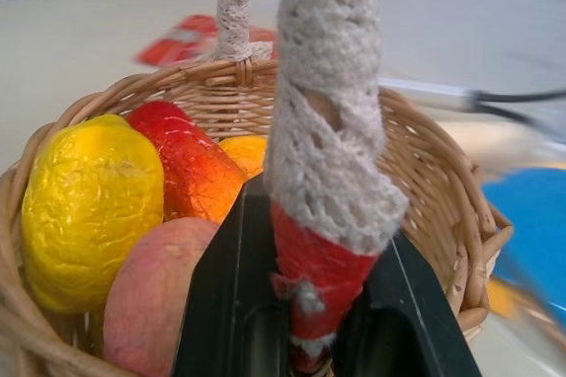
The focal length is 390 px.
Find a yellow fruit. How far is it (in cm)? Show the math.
Pixel: (94, 193)
Edge pixels: (30, 286), (139, 133)
Span in the image = sqrt((139 - 30)^2 + (286 - 133)^2) = 188 px
Actual span: about 6.5 cm
Distance = focal length * actual span / span in the image = 390 * 6.5 / 188 = 13.5 cm
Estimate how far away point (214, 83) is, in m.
0.260
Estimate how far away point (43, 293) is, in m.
0.128
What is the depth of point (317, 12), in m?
0.053
